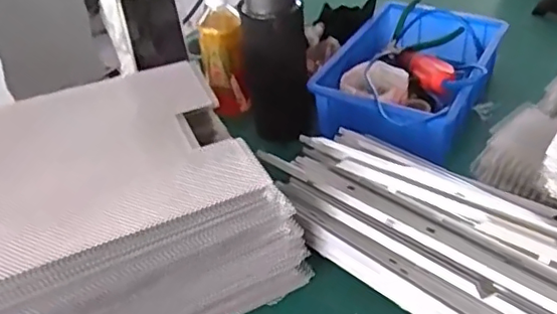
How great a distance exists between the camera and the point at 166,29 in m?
0.853

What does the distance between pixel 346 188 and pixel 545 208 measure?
22.5cm

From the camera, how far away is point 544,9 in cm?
106.2

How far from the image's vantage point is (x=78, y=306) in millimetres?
520

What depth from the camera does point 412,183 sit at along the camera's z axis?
63.3cm

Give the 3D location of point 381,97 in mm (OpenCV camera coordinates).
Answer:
(136, -78, 765)

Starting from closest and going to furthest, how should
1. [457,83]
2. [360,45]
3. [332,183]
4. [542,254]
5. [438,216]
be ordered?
[542,254], [438,216], [332,183], [457,83], [360,45]

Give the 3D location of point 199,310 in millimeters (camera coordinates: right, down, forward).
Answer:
(-78, 153, 593)

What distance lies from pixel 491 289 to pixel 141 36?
574mm

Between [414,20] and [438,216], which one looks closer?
[438,216]

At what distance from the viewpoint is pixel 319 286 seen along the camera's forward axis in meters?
0.631

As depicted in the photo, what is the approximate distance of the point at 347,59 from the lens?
89.3 centimetres

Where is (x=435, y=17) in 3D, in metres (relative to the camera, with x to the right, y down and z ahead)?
(0.257, -0.227, 0.950)

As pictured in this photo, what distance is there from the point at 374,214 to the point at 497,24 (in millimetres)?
456

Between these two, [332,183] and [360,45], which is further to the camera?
[360,45]

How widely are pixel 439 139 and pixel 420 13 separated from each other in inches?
12.05

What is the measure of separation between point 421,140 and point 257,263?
284 millimetres

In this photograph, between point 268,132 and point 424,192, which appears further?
point 268,132

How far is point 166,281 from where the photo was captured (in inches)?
21.88

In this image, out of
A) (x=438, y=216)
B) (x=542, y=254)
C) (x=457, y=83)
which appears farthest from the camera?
(x=457, y=83)

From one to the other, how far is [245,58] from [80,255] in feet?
1.382

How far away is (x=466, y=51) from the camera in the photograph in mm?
936

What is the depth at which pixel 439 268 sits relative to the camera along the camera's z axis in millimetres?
566
